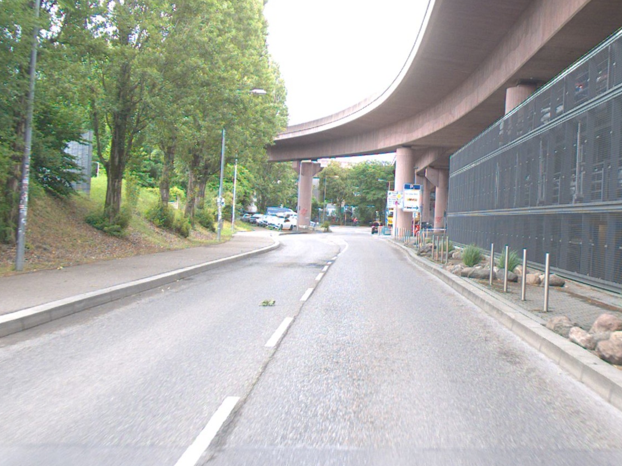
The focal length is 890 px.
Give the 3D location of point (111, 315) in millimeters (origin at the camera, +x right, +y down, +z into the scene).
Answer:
(-3046, 1201, 14001)

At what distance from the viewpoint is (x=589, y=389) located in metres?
7.97

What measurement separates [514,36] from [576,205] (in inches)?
779

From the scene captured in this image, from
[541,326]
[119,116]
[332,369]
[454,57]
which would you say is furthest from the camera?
[454,57]

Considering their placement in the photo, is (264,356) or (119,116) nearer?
(264,356)

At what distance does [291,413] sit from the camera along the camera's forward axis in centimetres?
702

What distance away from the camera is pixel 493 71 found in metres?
48.4

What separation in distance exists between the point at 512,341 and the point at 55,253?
17.9m

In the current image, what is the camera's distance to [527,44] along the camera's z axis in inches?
1493

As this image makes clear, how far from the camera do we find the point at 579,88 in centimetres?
2430

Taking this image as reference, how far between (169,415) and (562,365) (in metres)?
4.49

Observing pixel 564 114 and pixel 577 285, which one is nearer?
pixel 577 285

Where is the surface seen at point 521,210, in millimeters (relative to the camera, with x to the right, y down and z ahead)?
(7902, -793, 32859)

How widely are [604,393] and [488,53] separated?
43.6 meters

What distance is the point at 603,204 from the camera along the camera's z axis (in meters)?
21.4

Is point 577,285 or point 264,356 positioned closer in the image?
point 264,356

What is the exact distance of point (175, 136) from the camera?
37379mm

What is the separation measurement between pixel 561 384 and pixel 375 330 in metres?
4.19

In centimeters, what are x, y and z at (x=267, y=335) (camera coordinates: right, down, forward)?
(-56, 128, 1175)

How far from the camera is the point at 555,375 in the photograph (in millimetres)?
8768

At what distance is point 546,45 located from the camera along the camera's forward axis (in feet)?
112

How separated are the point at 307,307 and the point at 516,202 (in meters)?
20.6

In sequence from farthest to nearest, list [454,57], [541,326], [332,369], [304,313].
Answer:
[454,57] → [304,313] → [541,326] → [332,369]
